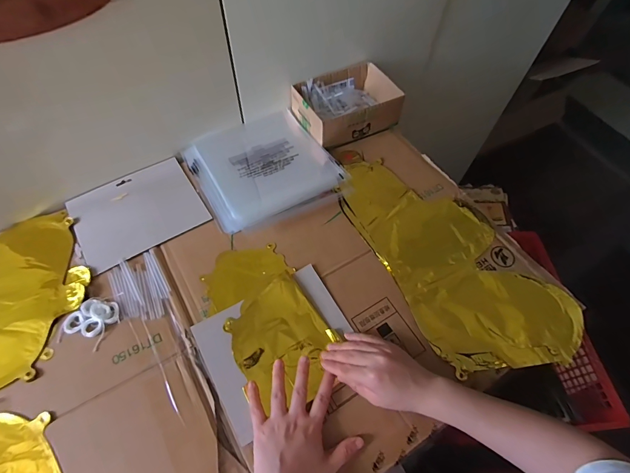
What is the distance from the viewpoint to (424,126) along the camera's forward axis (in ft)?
4.822

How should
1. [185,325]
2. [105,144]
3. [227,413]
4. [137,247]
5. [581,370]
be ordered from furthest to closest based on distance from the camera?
1. [581,370]
2. [105,144]
3. [137,247]
4. [185,325]
5. [227,413]

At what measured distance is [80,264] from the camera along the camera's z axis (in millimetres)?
519

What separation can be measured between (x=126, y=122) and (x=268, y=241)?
0.331 meters

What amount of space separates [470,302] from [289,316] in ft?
0.905

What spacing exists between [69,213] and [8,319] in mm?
181

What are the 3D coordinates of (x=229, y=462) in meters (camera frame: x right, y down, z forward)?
(-0.102, 0.269, 0.407)

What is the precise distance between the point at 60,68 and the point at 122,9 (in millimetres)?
134

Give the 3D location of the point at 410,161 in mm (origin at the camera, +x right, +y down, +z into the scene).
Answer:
(186, -147, 664)

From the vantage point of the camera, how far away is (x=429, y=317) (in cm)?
50.5

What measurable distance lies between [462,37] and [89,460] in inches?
57.51

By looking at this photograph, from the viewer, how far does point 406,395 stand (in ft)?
1.347

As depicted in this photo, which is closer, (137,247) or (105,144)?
(137,247)

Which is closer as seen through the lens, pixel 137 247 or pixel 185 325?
pixel 185 325

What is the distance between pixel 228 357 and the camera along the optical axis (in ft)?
1.494

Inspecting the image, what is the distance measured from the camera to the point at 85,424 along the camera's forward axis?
0.412m

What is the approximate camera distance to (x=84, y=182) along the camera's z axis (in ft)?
1.934

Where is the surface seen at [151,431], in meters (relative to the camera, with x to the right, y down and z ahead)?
(-0.198, 0.235, 0.412)

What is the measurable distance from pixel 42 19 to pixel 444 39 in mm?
1226

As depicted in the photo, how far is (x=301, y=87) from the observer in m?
0.664

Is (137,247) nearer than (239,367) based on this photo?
No

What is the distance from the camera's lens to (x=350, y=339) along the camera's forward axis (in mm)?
464

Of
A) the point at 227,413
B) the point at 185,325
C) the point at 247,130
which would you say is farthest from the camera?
the point at 247,130
